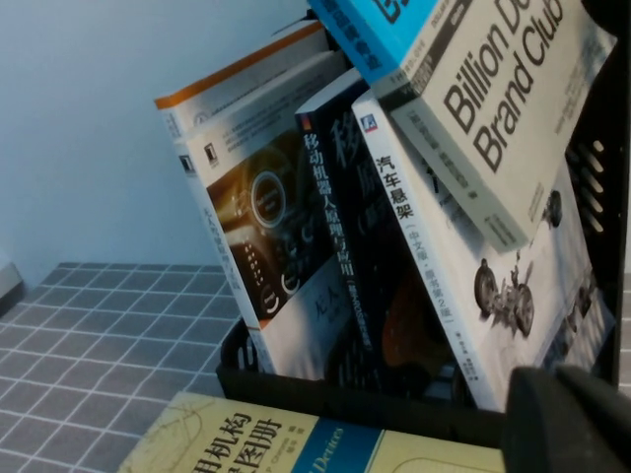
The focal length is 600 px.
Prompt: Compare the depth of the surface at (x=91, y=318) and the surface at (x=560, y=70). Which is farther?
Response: the surface at (x=91, y=318)

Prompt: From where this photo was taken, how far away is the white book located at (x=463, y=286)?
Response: 31.8 centimetres

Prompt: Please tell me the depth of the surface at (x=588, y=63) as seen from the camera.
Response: 38.3 centimetres

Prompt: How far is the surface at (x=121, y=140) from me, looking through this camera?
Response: 67.3 centimetres

